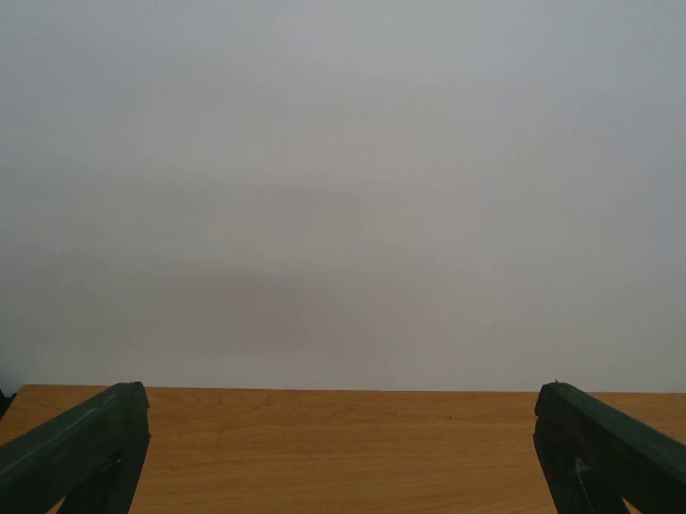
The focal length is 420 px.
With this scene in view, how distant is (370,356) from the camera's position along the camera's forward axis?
1.718 ft

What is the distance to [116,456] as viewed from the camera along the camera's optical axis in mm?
82

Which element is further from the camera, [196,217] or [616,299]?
[616,299]

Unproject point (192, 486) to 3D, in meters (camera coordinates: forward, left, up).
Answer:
(0.430, 0.152, -0.235)

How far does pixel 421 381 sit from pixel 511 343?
0.414 feet

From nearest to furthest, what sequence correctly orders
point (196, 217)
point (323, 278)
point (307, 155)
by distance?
point (307, 155), point (196, 217), point (323, 278)

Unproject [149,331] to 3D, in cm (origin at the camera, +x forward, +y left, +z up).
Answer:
(47.3, 21.5, -8.2)

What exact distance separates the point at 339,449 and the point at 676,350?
477 millimetres

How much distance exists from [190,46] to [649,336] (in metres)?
0.63

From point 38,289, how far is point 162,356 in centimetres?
14.7

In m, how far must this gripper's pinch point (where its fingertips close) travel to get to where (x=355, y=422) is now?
0.45

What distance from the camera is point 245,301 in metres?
0.46

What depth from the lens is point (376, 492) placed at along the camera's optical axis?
0.45 metres

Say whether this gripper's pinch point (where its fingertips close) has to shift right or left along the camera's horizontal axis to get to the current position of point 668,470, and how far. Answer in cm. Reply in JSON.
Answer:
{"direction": "right", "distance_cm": 4.5}

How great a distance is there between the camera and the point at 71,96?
1.089ft

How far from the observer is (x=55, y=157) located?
35.8 centimetres

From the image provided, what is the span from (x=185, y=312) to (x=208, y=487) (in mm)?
184

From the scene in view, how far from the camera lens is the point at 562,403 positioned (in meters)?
0.08

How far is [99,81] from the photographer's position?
1.075 feet

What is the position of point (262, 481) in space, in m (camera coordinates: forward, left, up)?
(0.444, 0.082, -0.237)

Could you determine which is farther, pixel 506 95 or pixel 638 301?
pixel 638 301

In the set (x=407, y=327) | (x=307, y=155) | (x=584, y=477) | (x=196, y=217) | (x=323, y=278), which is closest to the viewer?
(x=584, y=477)

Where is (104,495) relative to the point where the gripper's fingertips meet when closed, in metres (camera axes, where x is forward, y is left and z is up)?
(-0.016, 0.046, -0.011)

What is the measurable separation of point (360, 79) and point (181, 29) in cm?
14.2

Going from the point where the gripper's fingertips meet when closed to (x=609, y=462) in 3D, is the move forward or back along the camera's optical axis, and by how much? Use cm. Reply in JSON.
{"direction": "back", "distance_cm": 2.5}

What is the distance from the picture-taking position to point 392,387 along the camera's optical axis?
56.0 cm

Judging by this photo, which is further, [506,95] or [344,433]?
[344,433]
